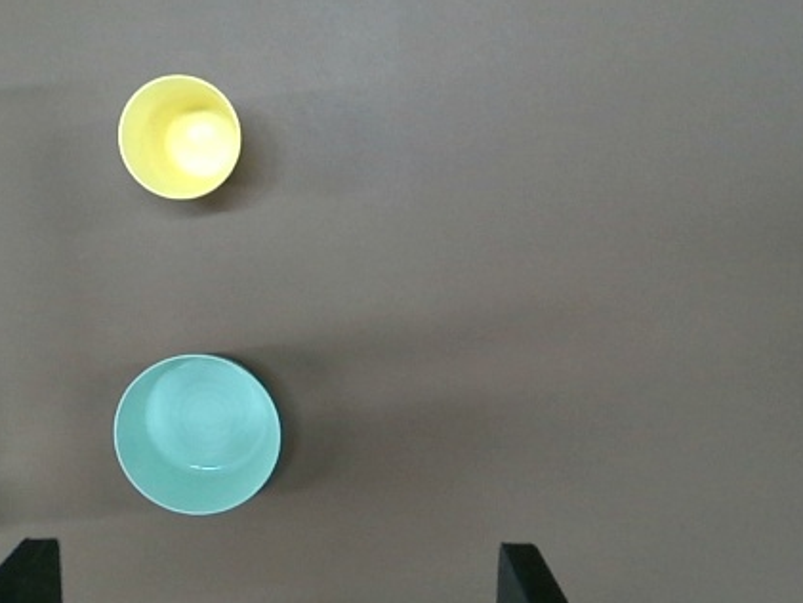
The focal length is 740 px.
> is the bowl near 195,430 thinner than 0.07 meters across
Nope.
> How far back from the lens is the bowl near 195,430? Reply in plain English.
Relative to the camera, the bowl near 195,430 sits at a depth of 0.580 meters.
